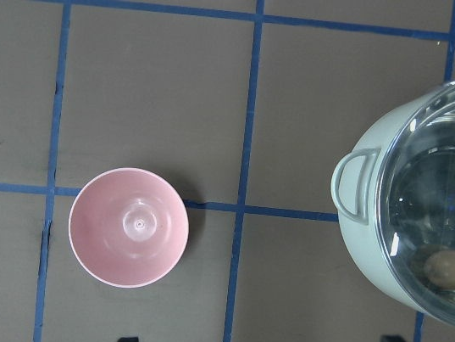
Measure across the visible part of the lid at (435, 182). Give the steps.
Actual size ≈ 20.8 cm
Edge pixels: (435, 94), (435, 316)
Size in the image = 316 - 94 = 222 px
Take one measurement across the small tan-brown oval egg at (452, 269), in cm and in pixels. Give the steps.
Actual size ≈ 4.3 cm
Edge pixels: (452, 250), (452, 288)
Size in the image = 288 - 250 = 38 px
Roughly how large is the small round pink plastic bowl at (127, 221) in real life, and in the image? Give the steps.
Actual size ≈ 13.4 cm
Edge pixels: (128, 168), (128, 287)
Size in the image = 287 - 168 = 119 px
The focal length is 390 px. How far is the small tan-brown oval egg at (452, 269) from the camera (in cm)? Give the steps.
Depth = focal length · actual size / size in the image = 390 · 4.3 / 38 = 44.1 cm
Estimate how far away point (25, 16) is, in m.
0.489
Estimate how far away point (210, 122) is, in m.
0.491
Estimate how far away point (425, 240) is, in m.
0.451
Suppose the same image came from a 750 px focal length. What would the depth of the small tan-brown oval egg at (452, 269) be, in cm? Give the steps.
Depth = focal length · actual size / size in the image = 750 · 4.3 / 38 = 84.9 cm
